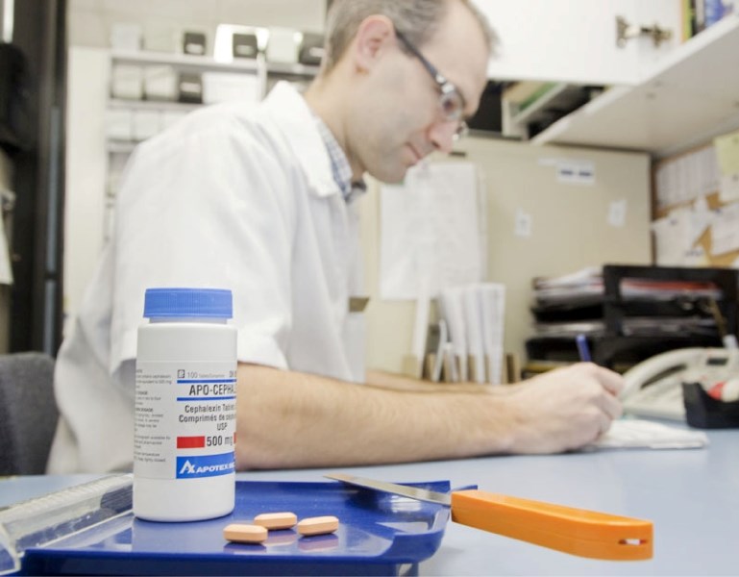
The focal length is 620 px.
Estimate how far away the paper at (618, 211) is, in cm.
156.7
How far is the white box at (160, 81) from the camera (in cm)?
278.1
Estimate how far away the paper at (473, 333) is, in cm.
138.6
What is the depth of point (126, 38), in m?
2.904
